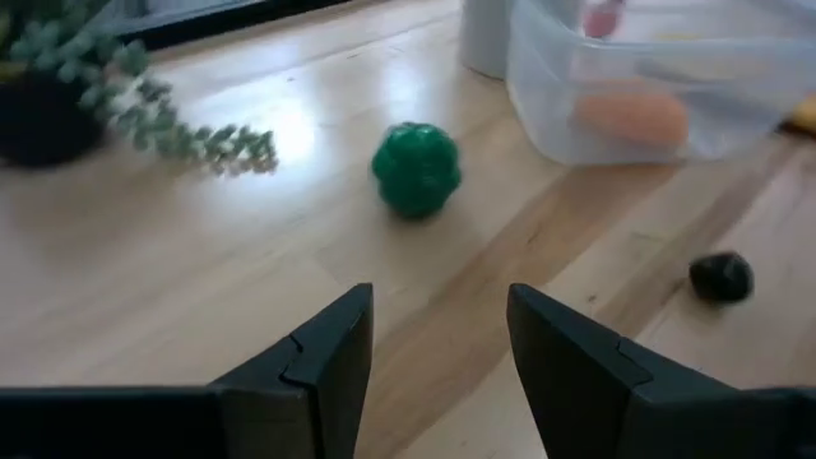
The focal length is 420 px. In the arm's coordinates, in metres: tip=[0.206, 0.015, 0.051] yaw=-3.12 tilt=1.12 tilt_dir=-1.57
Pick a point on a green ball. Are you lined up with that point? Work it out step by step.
Green ball: pixel (417, 166)
Spot straight below the gripper: (429, 412)
Gap right in the picture: about -0.005 m
Gap up in the picture: about 0.103 m
Picture right, in the arm's axes = (cos(yaw), sin(yaw)) = (cos(-3.12), sin(-3.12)) = (-1.000, -0.022)
Picture up, in the arm's axes = (-sin(yaw), cos(yaw)) = (0.022, -1.000)
Move = gap right * picture right + gap up * picture up = -0.005 * (-1.000, -0.022) + 0.103 * (0.022, -1.000) = (0.007, -0.103) m
New position = tip + move = (0.206, 0.015) + (0.007, -0.103) = (0.213, -0.088) m
Distance to move = sqrt(0.007^2 + (-0.103)^2) = 0.103 m
Lined up (within 0.02 m)? 0.103 >= 0.02, so no
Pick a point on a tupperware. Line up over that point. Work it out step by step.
Tupperware: pixel (650, 77)
Spot straight below the gripper: (429, 412)
Gap right in the picture: about 0.113 m
Gap up in the picture: about 0.141 m
Picture right, in the arm's axes = (cos(yaw), sin(yaw)) = (cos(-3.12), sin(-3.12)) = (-1.000, -0.022)
Picture up, in the arm's axes = (-sin(yaw), cos(yaw)) = (0.022, -1.000)
Move = gap right * picture right + gap up * picture up = 0.113 * (-1.000, -0.022) + 0.141 * (0.022, -1.000) = (-0.110, -0.143) m
New position = tip + move = (0.206, 0.015) + (-0.110, -0.143) = (0.096, -0.128) m
Distance to move = sqrt((-0.110)^2 + (-0.143)^2) = 0.180 m
Already lined up (within 0.02 m)? 0.180 >= 0.02, so no
